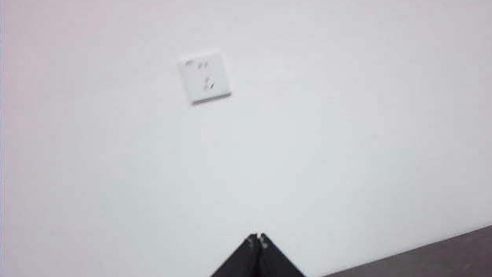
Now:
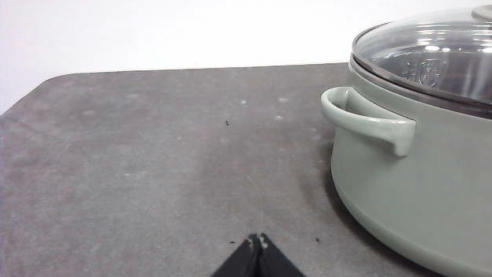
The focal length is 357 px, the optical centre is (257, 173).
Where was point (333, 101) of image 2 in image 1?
out of view
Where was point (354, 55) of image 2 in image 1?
out of view
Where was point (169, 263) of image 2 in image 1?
out of view
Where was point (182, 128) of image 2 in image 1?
out of view
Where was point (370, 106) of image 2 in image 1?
out of view
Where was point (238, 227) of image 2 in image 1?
out of view
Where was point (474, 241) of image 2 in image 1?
out of view
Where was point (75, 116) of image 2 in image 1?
out of view
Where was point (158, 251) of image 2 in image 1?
out of view
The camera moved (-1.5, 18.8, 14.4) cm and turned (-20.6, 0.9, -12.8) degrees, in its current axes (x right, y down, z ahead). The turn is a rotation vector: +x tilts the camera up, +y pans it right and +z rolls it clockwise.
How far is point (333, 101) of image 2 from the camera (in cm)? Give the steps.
In image 1: out of view, so can't triangulate
Depth by eye ≈ 26.5 cm
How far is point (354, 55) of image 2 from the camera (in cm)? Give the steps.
In image 1: out of view, so can't triangulate
Depth by eye ≈ 27.4 cm
